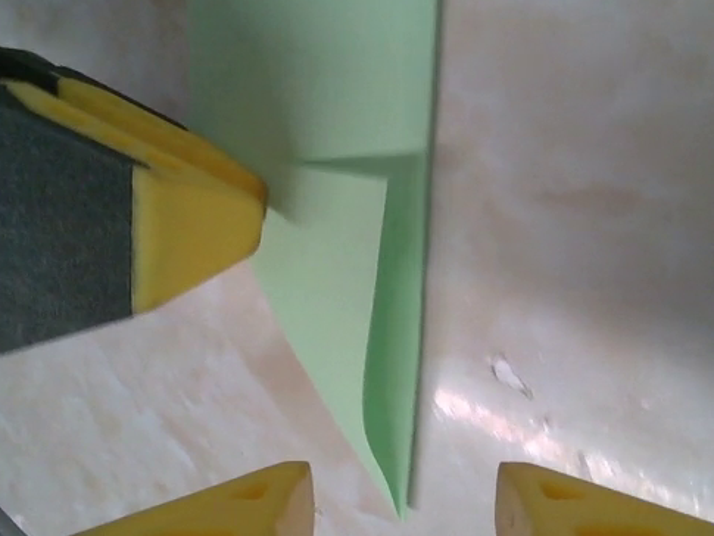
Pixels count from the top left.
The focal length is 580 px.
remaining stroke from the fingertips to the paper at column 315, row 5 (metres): 0.109
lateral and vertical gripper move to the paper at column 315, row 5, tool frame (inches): left: 1.0 and up: 2.7
